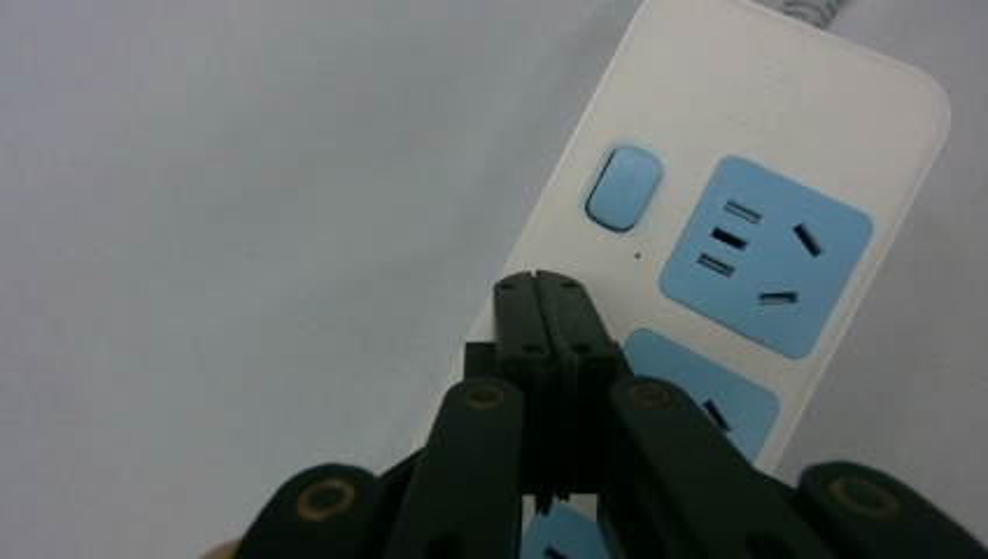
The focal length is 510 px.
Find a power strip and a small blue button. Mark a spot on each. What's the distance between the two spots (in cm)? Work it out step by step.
Power strip: at (735, 180), depth ≈ 10.8 cm
Small blue button: at (632, 168), depth ≈ 11.0 cm
Gap across the image ≈ 2.2 cm
Depth gap = 11.0 - 10.8 = 0.2 cm
Total distance = √(gap across the image² + depth gap²) = √(2.2² + 0.2²) = 2.2 cm
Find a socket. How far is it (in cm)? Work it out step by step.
Pixel: (772, 241)
Edges: (692, 218), (840, 292)
Apparent size = √((840 - 692)² + (292 - 218)²) = 165 px
Actual size ≈ 3.4 cm
Depth = focal length × actual size / apparent size = 510 × 3.4 / 165 = 10.5 cm
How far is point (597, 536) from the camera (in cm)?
10.2
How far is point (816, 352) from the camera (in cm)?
10.4
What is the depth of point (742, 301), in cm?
10.7
